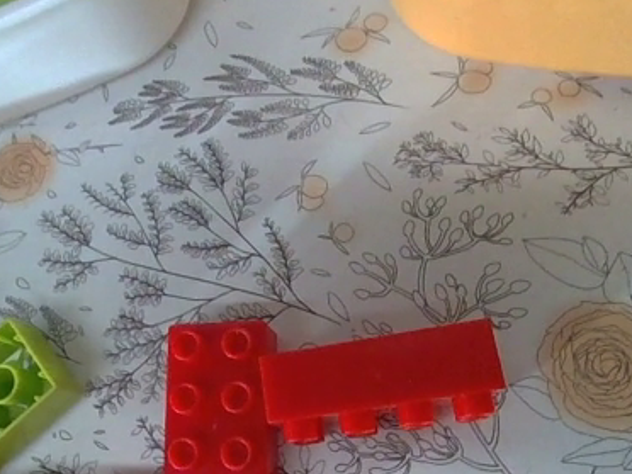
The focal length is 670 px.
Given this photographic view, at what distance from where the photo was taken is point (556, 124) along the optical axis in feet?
0.760

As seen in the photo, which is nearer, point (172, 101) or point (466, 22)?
point (466, 22)

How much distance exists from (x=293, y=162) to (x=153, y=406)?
98 mm

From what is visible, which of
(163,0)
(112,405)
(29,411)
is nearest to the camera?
(29,411)

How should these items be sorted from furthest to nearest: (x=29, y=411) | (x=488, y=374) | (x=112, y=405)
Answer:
(x=112, y=405) > (x=29, y=411) > (x=488, y=374)

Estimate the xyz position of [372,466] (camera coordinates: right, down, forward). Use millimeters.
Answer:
(17, 70, 201)

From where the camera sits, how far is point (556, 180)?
0.225m

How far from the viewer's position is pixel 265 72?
25.5cm

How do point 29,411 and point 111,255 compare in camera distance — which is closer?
point 29,411

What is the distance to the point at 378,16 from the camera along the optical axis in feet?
0.841

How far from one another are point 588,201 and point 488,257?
0.117 ft

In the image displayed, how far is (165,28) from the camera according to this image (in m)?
0.252

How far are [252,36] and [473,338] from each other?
148 mm

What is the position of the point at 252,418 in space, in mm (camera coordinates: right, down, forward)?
(-19, 53, 190)

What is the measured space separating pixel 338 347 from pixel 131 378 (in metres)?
0.081

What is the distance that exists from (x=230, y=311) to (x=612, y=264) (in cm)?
12.1

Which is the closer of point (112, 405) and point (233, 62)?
point (112, 405)

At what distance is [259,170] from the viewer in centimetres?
24.1

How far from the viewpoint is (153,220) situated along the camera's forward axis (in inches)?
9.45

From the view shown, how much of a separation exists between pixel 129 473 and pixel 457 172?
14.8 centimetres

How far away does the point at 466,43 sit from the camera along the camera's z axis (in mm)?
226

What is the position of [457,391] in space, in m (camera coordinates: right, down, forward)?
(0.036, 0.040, 0.176)

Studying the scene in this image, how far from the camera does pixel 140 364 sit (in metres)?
0.222
